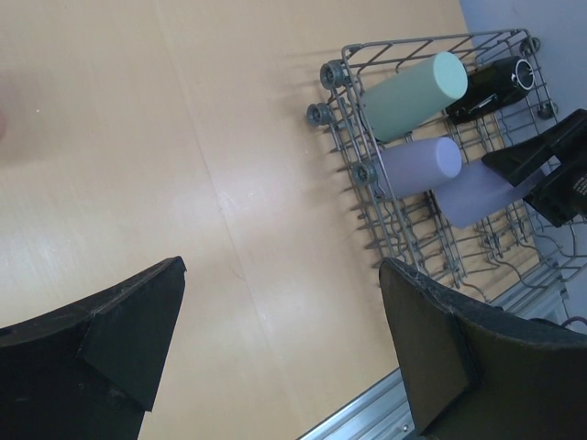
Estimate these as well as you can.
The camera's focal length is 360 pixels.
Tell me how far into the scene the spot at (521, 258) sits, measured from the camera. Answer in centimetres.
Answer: 68
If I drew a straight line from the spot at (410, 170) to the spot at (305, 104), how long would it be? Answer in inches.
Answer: 7
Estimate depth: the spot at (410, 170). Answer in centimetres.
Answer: 46
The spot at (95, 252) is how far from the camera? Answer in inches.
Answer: 14
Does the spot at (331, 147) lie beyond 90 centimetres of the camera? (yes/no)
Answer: no
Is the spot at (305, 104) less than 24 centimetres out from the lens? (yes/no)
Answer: no
